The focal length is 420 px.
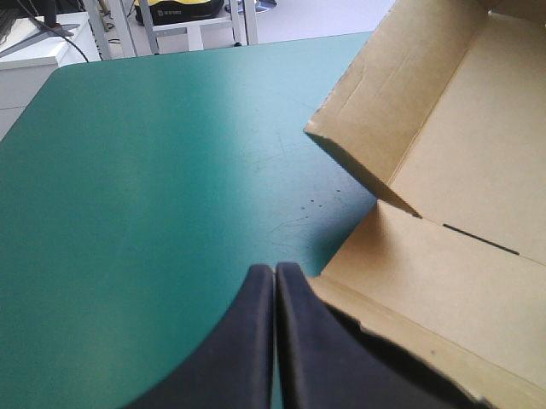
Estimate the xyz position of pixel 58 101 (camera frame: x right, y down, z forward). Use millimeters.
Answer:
(-309, -120, 624)

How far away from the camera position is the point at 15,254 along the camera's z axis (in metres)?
0.387

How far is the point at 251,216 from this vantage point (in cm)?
39.8

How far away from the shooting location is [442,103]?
0.388m

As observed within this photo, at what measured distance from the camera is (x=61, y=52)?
132.0cm

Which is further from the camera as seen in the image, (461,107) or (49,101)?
(49,101)

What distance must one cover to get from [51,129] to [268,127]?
0.945 feet

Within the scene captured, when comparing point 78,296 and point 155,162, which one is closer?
point 78,296

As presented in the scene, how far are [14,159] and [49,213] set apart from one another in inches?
5.24

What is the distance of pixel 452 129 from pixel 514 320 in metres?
0.166

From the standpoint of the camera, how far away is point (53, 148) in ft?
1.716

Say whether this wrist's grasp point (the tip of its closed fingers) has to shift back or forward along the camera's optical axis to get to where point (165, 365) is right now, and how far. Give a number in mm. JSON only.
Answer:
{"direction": "forward", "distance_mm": 172}

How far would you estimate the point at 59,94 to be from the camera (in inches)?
25.39

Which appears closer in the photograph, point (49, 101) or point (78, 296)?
point (78, 296)

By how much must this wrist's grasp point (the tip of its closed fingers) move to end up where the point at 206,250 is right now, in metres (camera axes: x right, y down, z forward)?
(-0.057, 0.027, 0.250)

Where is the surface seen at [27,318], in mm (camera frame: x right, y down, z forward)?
(-188, 105, 332)

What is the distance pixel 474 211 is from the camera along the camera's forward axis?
34.7 centimetres

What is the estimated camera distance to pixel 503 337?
28.1 cm

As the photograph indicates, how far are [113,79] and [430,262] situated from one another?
551 mm

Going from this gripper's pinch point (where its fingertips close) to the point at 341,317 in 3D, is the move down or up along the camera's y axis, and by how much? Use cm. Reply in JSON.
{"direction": "down", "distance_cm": 6.4}

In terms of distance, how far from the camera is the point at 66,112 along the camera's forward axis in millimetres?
595

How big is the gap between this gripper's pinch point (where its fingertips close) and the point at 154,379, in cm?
20.8

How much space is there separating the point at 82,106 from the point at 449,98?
48.5 cm

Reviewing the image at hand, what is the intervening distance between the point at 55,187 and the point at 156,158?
110 mm

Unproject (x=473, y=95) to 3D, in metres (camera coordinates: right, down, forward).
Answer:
(0.184, -0.080, 0.385)
